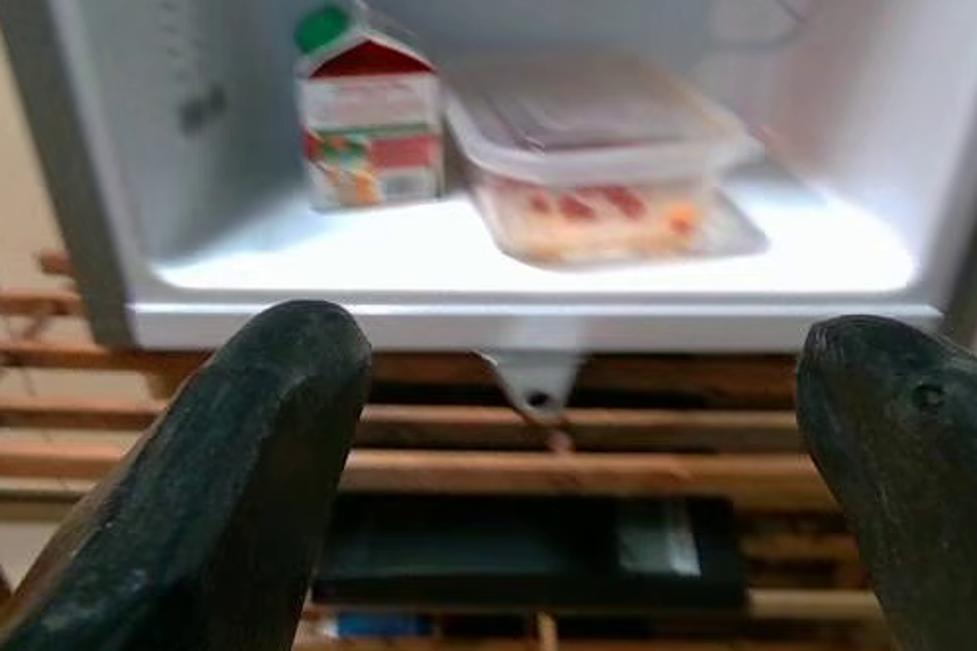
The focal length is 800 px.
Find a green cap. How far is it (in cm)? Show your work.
Location: (327, 20)
Opposite edges: (294, 40), (347, 13)
Size in pixels = √((347 − 294)² + (40 − 13)²) = 59 px
Actual size ≈ 3.0 cm
Distance from the camera = focal length × actual size / size in pixels = 800 × 3.0 / 59 = 40.7 cm
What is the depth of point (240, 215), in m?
0.422
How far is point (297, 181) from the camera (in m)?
0.457
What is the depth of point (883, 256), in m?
0.385
